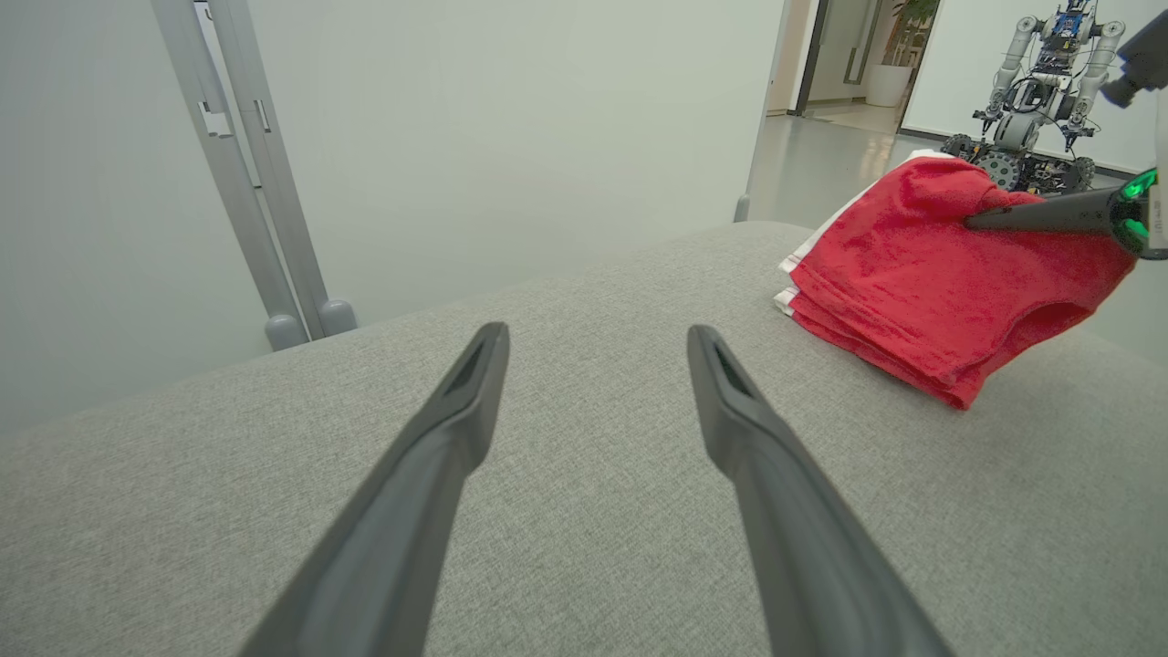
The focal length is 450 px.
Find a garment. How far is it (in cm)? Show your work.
Location: (922, 265)
Edges: (900, 379), (1000, 189)
Size in pixels = √((1000 − 900)² + (379 − 189)²) = 215 px
Actual size ≈ 14.2 cm
Depth = focal length × actual size ÷ size in pixels = 450 × 14.2 ÷ 215 = 29.7 cm
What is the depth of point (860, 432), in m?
0.262
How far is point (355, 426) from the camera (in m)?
0.250
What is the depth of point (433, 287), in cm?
72.8
